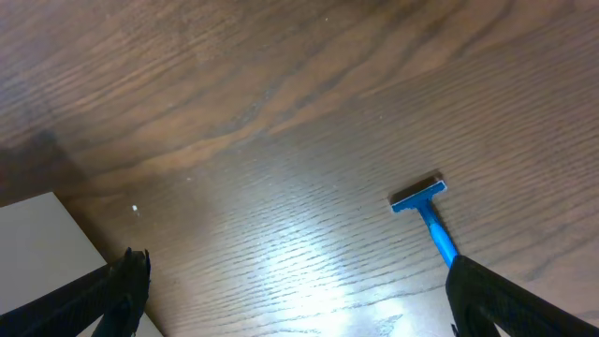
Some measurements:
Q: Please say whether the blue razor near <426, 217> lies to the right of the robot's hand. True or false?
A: true
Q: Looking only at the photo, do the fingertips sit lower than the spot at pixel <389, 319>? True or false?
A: false
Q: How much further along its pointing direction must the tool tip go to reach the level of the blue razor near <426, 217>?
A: 11.4 cm
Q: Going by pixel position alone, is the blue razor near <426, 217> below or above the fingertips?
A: above
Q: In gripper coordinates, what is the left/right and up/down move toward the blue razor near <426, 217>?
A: right 9.4 cm; down 5.4 cm
